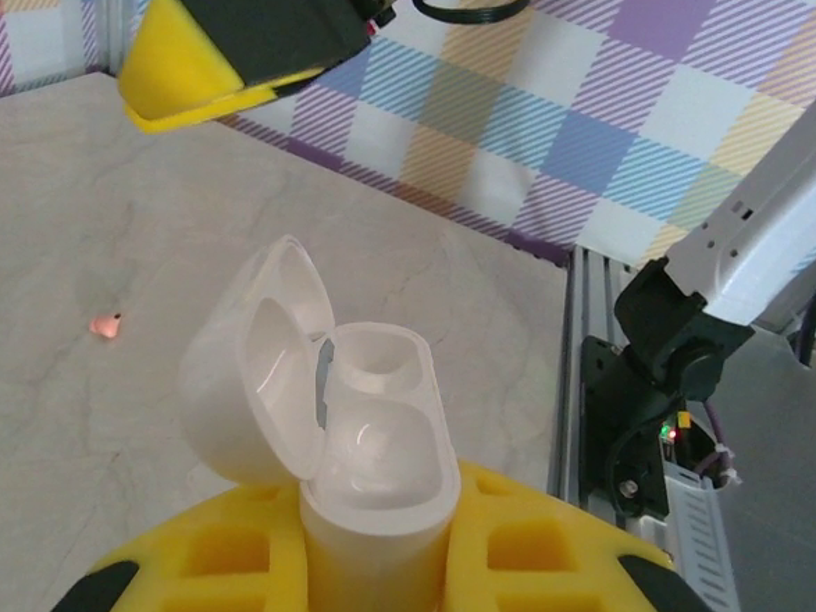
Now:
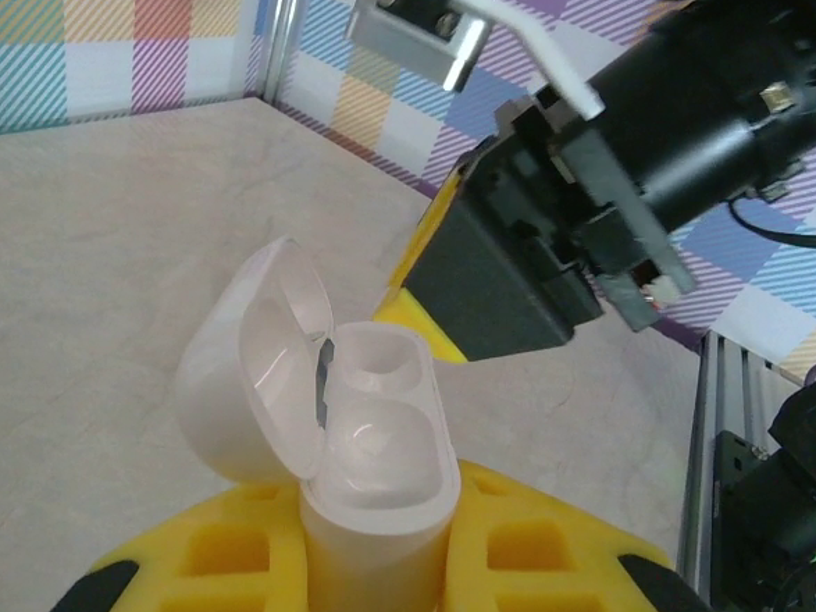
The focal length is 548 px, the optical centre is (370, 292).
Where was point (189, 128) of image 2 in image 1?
[26, 116]
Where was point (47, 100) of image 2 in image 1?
out of view
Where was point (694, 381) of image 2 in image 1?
[562, 296]
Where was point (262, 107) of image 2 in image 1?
[107, 82]
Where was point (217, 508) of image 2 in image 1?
on the gripper
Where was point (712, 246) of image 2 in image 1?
[566, 167]
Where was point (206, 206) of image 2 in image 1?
[56, 201]
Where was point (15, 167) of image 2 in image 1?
out of view
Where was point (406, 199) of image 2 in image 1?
[276, 161]
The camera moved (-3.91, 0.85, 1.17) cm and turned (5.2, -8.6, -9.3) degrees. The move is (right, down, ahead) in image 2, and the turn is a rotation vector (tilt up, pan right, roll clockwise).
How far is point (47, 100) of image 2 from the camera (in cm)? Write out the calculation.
Match in image 1: out of view, so can't triangulate
Estimated depth: about 59.1 cm
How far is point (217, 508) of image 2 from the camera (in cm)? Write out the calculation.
Match in image 1: it moves with the camera, so can't triangulate
Estimated depth: about 7.1 cm
